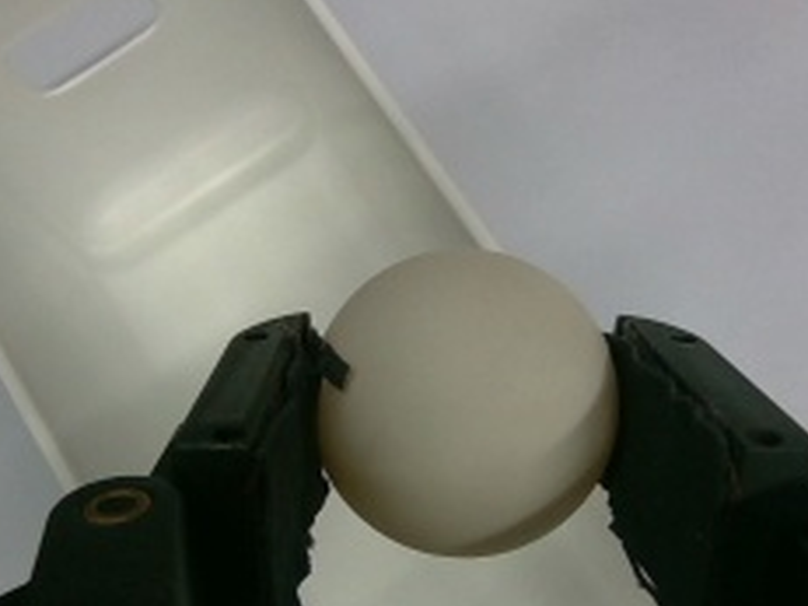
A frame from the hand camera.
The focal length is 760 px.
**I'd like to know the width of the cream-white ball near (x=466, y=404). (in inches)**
~1.5 inches

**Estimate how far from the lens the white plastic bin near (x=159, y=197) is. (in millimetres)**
~254 millimetres

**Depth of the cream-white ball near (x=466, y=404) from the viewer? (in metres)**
~0.094 metres

